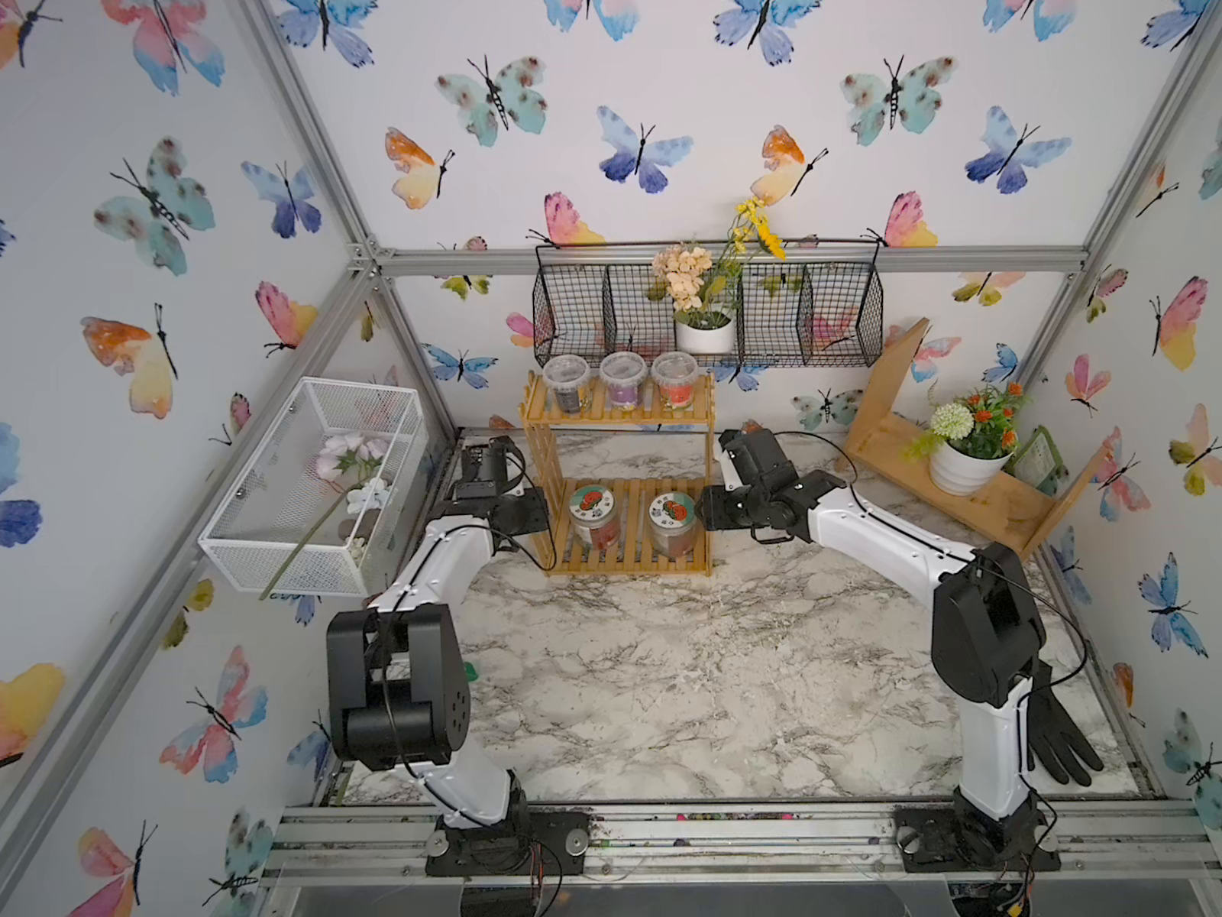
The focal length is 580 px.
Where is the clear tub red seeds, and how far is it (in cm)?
(671, 371), 84.7 cm
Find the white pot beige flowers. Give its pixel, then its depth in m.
(704, 290), 0.882 m
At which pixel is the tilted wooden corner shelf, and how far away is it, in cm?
(1014, 514), 100.5 cm
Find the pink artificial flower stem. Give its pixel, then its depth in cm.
(346, 460), 75.5 cm
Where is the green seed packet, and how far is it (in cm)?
(1040, 464), 111.9 cm
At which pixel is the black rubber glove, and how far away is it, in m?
(1067, 751), 0.822 m
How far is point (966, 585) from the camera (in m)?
0.547
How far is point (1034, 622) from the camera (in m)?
0.546
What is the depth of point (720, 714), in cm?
86.5
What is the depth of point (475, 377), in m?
1.164
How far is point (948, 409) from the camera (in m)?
0.940
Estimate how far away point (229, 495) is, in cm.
62.0
